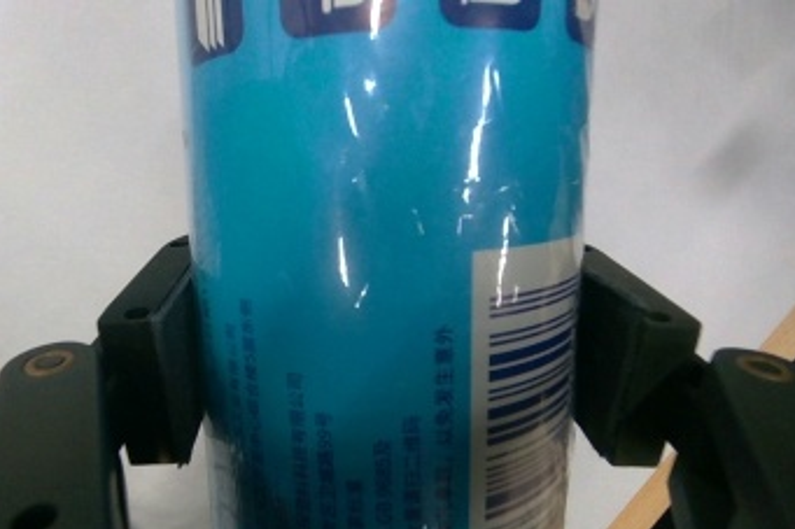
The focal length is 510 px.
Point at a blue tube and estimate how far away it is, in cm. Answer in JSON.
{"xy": [388, 110], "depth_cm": 6.0}
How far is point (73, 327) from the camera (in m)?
0.18
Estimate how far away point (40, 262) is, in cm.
18.1
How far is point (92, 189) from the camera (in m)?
0.18
